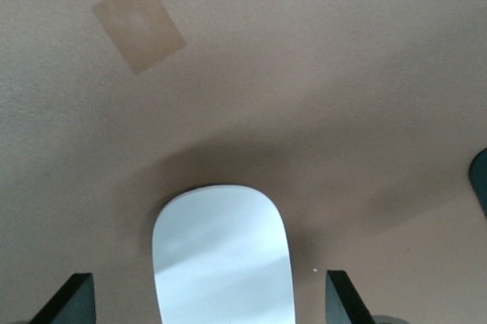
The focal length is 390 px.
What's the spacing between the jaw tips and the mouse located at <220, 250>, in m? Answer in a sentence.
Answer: Measured at the fingertips, my distance to the mouse located at <220, 250> is 0.012m.
